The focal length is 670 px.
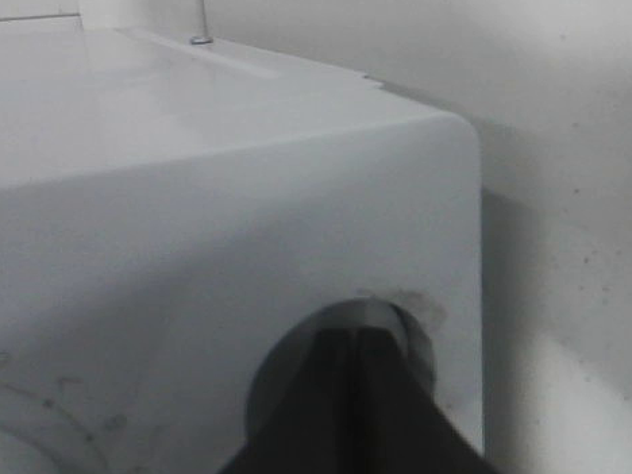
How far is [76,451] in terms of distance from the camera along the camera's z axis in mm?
99

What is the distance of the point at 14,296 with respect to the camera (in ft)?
0.296

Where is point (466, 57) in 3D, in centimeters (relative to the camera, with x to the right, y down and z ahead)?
(3.2, -3.8, 14.0)

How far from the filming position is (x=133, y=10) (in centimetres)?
53.8

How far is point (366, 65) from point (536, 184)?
0.075 metres

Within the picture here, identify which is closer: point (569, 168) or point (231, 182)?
point (231, 182)

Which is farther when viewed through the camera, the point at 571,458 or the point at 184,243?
the point at 571,458

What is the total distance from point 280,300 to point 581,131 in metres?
0.058

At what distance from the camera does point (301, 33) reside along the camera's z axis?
0.741 ft

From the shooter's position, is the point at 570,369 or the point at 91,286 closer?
the point at 91,286

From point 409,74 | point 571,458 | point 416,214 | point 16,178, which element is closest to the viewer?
point 16,178

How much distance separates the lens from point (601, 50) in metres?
0.105

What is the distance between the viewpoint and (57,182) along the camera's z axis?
0.089 m

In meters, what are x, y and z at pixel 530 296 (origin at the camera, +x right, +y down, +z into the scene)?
(0.043, 0.012, 0.136)

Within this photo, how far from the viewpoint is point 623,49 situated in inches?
3.97

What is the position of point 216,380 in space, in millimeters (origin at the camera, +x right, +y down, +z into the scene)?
(-15, 22, 105)

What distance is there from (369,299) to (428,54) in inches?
2.73

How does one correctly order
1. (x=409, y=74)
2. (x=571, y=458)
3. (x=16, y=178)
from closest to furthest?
(x=16, y=178) < (x=571, y=458) < (x=409, y=74)

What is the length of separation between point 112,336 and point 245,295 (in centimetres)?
1.9

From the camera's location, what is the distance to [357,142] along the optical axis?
0.339 feet

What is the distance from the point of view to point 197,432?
10.6cm

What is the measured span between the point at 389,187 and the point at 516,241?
4.2 centimetres
